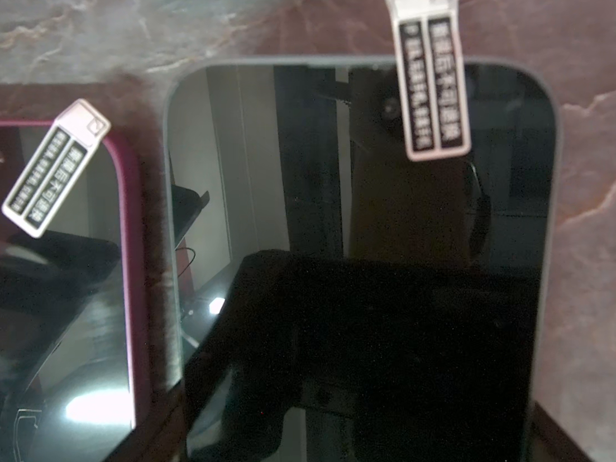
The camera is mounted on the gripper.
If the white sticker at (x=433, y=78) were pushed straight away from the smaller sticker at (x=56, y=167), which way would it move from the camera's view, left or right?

Right

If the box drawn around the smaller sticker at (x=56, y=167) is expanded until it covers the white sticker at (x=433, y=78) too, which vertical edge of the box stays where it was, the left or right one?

Left

